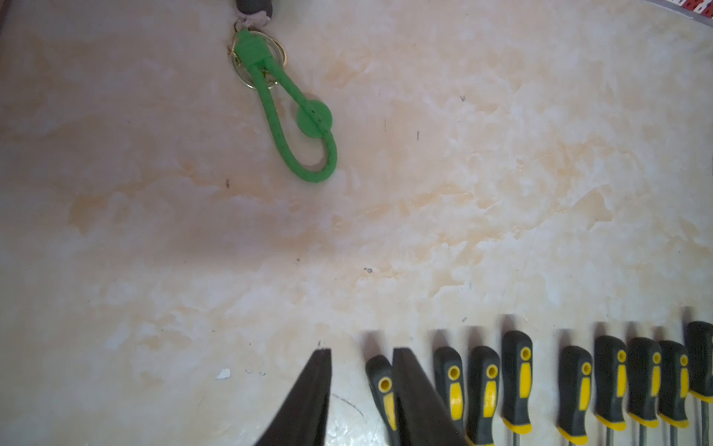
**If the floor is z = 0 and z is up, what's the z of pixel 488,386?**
1.5 cm

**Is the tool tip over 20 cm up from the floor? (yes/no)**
No

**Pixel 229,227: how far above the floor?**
0.0 cm

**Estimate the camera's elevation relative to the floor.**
16.2 cm

